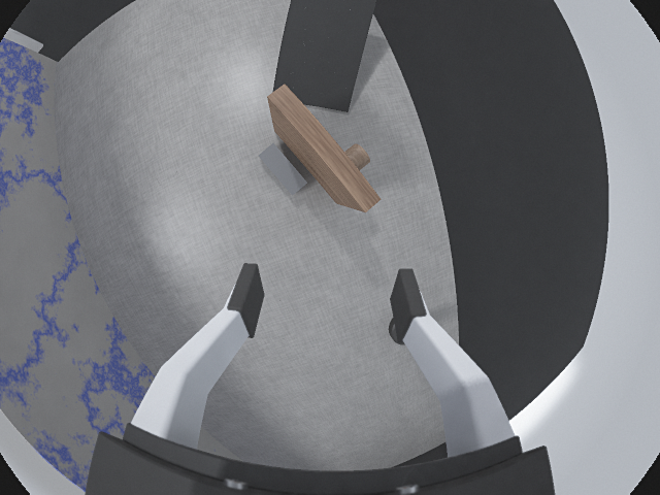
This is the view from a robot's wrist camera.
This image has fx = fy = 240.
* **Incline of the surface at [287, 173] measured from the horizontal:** 0°
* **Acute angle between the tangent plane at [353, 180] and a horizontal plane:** 0°
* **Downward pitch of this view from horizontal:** 73°
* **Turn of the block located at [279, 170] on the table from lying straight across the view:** 51°
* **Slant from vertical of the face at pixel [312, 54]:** 63°
